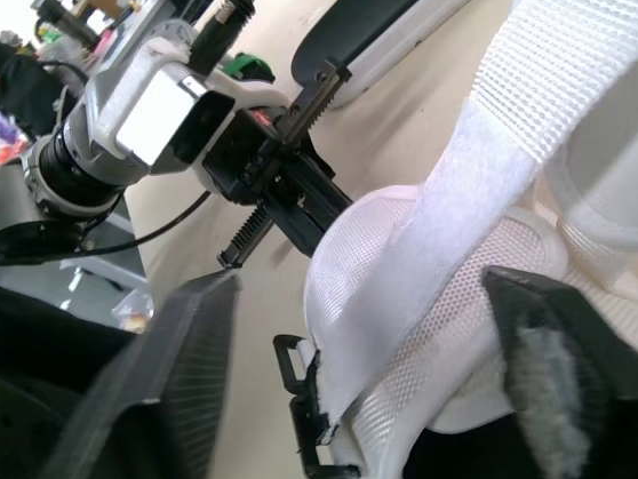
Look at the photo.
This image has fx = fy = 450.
[INFO] camera proximity pixel (584, 384) vs pixel (563, 272): pixel (584, 384)
[INFO] sensor-to-strap located at (509, 164) distance: 8.6 cm
[INFO] camera depth of pixel (382, 220): 15.0 cm
[INFO] pixel (621, 338) camera depth: 6.8 cm
[INFO] distance camera to pixel (319, 306): 15.1 cm
[INFO] pixel (189, 104)/pixel (285, 154) farther from lens: pixel (285, 154)
